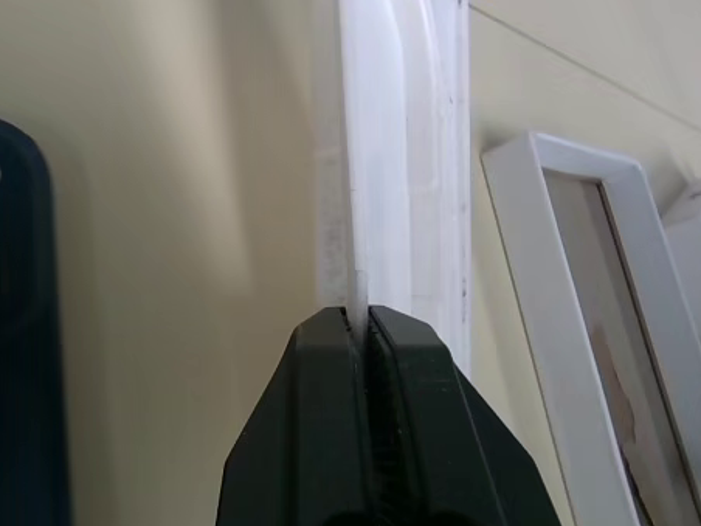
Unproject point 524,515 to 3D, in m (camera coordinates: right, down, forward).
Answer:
(0.017, 0.025, 0.061)

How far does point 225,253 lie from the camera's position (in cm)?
14.8

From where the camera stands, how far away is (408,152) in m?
0.151

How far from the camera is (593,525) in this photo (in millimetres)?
214

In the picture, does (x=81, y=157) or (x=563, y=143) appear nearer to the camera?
(x=81, y=157)

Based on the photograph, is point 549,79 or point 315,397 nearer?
point 315,397

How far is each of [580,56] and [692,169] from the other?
0.140 metres

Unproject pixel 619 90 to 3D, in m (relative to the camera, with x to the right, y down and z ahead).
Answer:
(0.158, -0.102, 0.376)

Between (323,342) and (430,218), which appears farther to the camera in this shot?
(430,218)

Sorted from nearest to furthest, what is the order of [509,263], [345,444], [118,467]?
[345,444], [118,467], [509,263]

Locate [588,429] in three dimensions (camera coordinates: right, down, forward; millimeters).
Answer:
(82, 58, 217)

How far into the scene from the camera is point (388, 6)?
14.5 centimetres

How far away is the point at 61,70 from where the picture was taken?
0.131 m

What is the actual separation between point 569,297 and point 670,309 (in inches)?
4.06

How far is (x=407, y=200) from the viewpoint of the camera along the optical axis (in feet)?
0.487

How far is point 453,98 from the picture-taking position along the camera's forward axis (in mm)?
199

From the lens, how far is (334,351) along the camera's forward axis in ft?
0.252

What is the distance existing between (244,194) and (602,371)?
0.581 ft

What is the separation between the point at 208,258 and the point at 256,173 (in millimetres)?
31

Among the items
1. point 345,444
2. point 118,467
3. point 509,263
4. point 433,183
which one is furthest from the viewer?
point 509,263

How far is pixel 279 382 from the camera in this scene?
0.074m

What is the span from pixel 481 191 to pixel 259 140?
10.6 cm

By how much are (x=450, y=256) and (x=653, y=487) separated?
0.164 metres
